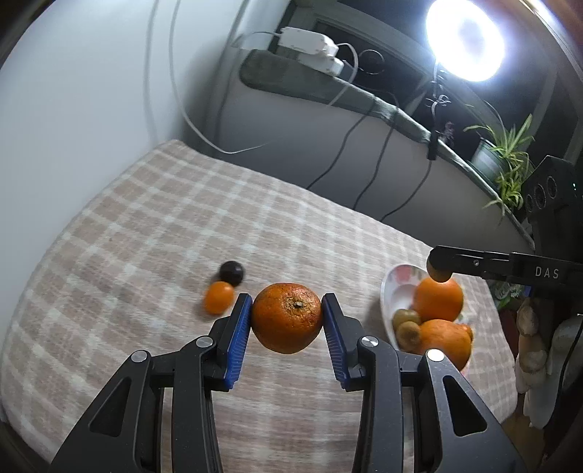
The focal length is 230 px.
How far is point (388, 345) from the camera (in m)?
0.074
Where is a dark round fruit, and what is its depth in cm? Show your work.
Position in the image: (231, 271)
Endpoints: (220, 266), (243, 278)
Apparent size = √((243 - 220)² + (278 - 266)²) = 26 px
True size ≈ 2.3 cm
Depth = focal length · true size / apparent size = 230 · 2.3 / 26 = 20.3 cm
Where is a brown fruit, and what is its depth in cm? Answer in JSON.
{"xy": [286, 311], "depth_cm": 10.3}
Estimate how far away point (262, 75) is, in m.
0.361
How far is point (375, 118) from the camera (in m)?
0.385
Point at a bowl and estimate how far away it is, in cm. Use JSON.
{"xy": [401, 279], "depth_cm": 26.5}
